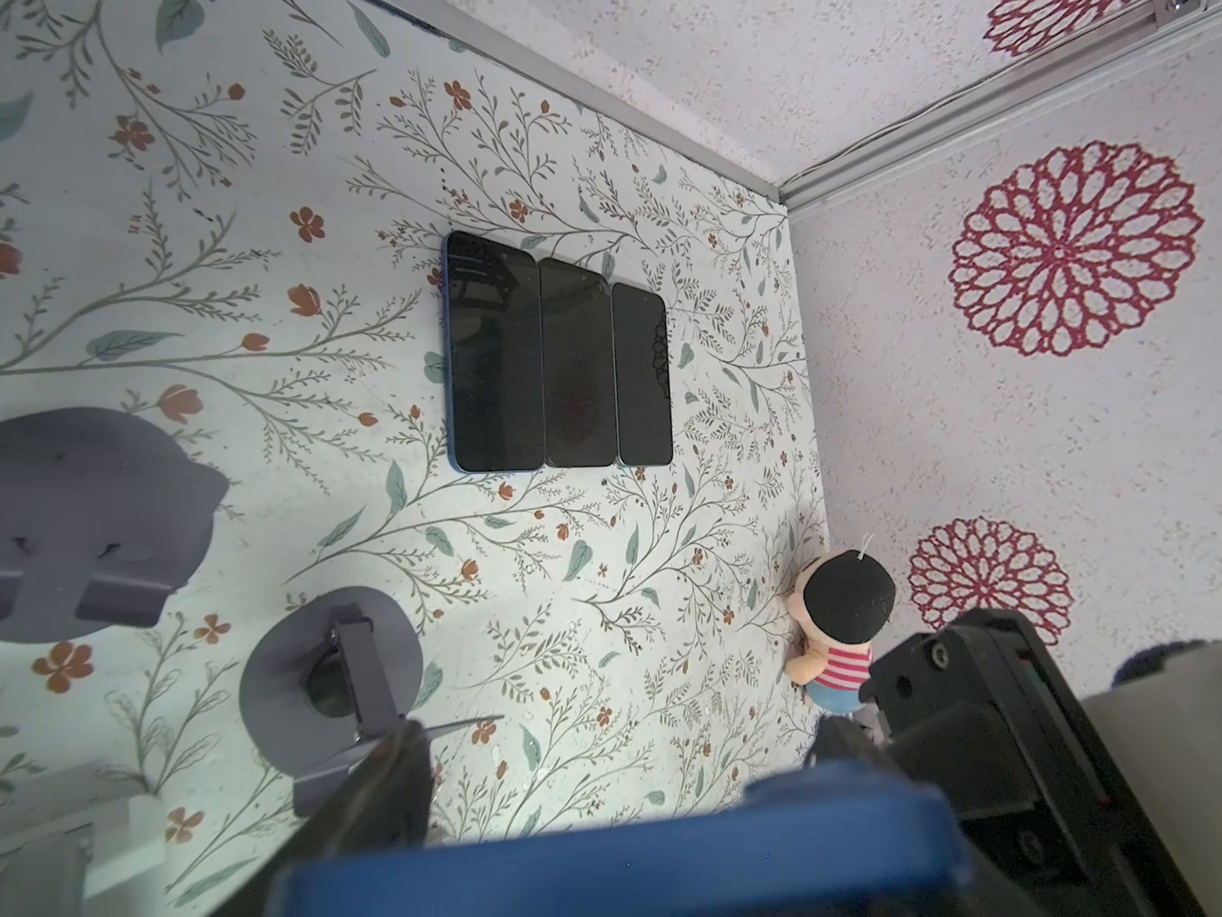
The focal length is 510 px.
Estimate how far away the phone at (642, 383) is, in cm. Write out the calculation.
True size ≈ 14.6 cm
Opposite edges: (639, 289), (646, 465)
Size in pixels = √((646 − 639)² + (465 − 289)²) = 176 px
Depth = focal length × true size / size in pixels = 510 × 14.6 / 176 = 42.3 cm
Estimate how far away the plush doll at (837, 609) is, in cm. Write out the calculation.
True size ≈ 17.2 cm
Opposite edges: (809, 699), (856, 550)
Size in pixels = √((856 − 809)² + (699 − 550)²) = 156 px
Depth = focal length × true size / size in pixels = 510 × 17.2 / 156 = 56.2 cm
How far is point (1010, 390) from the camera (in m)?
0.613
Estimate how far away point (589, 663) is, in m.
0.390
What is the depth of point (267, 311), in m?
0.261
